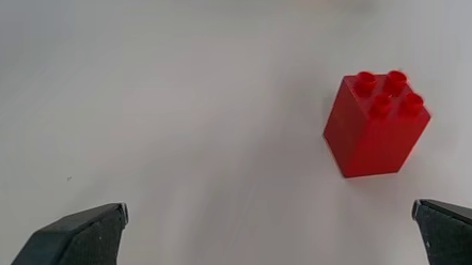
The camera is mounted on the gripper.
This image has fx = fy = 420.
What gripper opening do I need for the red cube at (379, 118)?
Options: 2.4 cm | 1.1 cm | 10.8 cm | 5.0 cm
5.0 cm

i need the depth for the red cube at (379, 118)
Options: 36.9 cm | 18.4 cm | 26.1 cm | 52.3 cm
18.4 cm

